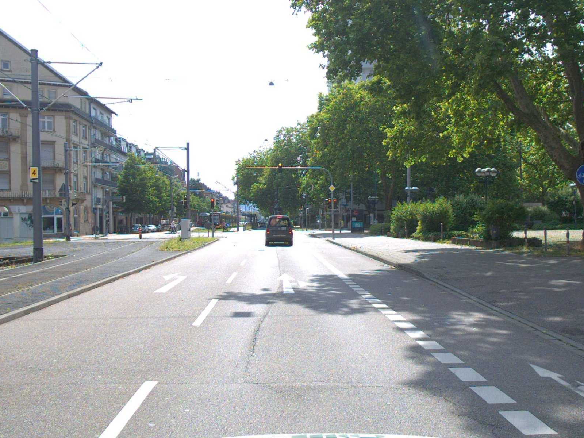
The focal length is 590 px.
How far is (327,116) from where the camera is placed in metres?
63.3

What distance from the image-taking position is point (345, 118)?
6059 cm

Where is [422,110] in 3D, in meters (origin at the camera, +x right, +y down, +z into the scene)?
(5.32, -4.24, 23.92)

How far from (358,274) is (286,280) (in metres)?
2.89

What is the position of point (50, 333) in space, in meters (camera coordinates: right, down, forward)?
(-3.22, 1.46, 7.96)

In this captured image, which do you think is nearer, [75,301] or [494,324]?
[494,324]

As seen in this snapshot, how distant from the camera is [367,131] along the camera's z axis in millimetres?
61072

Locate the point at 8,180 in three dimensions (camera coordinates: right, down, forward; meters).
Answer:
(-34.61, -4.43, 72.77)

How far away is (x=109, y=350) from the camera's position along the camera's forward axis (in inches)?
268

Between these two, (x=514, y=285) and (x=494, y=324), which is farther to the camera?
(x=514, y=285)

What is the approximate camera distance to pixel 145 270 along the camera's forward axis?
59.5 ft

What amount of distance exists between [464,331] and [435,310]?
1.94 metres

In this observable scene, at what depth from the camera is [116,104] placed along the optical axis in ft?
73.9

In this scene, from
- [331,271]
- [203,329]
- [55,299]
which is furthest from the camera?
[331,271]

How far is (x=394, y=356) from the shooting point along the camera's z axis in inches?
258

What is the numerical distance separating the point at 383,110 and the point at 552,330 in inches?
2077

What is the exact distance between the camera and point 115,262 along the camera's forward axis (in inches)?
817

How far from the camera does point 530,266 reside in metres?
16.7

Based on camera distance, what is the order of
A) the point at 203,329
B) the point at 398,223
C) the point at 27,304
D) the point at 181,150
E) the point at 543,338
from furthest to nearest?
the point at 181,150
the point at 398,223
the point at 27,304
the point at 203,329
the point at 543,338

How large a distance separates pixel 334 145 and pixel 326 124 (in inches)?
91.7

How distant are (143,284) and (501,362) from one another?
31.3 ft

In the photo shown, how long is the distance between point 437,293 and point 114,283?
7.63 m

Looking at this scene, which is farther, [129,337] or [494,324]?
[494,324]
